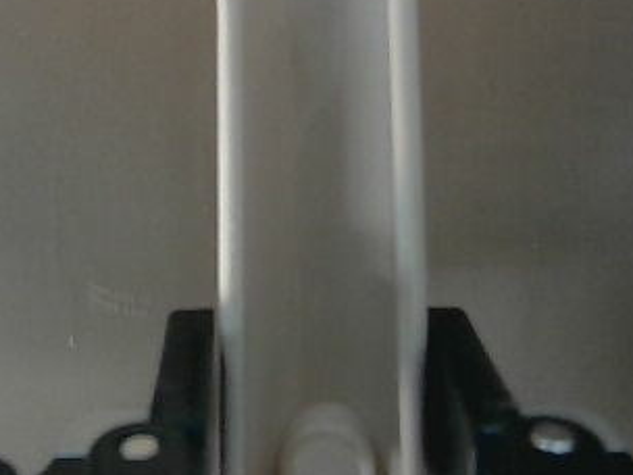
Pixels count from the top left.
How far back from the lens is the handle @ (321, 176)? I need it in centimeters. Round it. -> approx. 15 cm
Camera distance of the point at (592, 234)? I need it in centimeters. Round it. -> approx. 22 cm
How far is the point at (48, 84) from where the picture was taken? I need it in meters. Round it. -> approx. 0.22 m
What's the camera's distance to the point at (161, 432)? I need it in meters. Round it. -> approx. 0.11 m
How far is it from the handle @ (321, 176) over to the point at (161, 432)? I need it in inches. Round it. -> approx. 2 in
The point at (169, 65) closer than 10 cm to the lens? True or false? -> false
